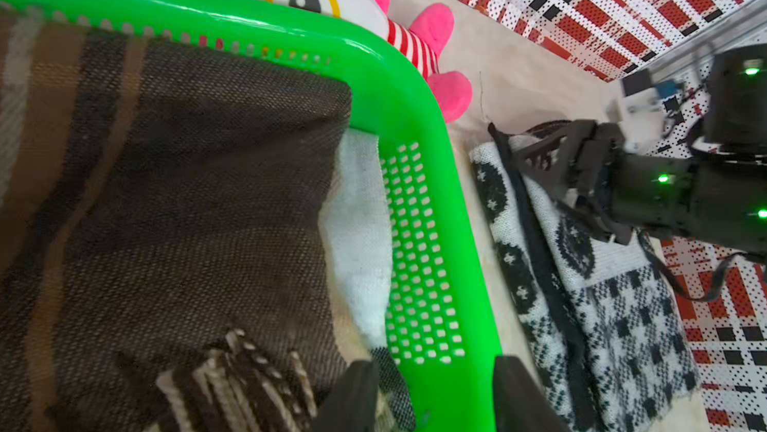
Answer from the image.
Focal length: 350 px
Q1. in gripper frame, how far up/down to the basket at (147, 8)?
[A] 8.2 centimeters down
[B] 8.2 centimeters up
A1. B

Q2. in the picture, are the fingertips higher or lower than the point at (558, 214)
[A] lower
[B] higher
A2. A

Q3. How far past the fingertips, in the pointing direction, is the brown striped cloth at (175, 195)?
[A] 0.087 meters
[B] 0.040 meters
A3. A

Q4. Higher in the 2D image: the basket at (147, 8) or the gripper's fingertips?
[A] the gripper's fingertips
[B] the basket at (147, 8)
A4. B

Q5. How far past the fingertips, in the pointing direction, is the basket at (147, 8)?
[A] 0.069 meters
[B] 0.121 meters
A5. B

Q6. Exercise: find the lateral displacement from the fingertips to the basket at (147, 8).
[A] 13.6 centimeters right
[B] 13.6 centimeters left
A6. B

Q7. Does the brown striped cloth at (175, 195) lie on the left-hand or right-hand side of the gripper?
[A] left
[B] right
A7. A

